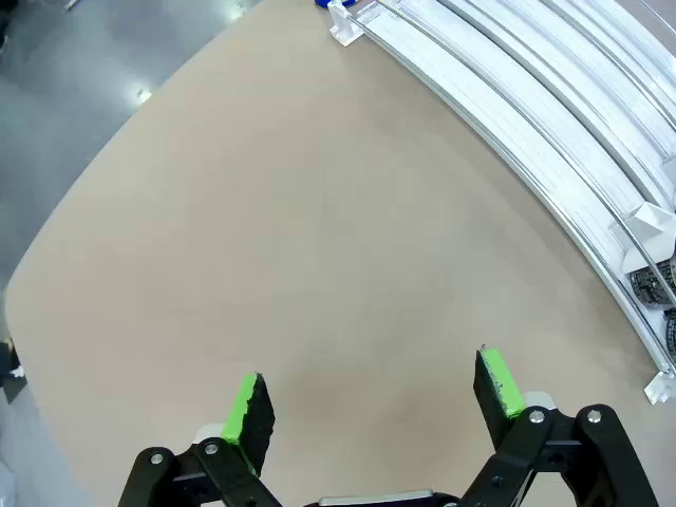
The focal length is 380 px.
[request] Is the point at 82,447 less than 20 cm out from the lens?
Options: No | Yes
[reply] No
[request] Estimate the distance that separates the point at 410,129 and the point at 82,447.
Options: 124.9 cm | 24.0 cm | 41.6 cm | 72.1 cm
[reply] 41.6 cm
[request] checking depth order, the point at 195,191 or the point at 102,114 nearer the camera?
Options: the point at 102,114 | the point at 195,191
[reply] the point at 195,191
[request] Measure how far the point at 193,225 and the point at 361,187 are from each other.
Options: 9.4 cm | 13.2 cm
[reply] 13.2 cm
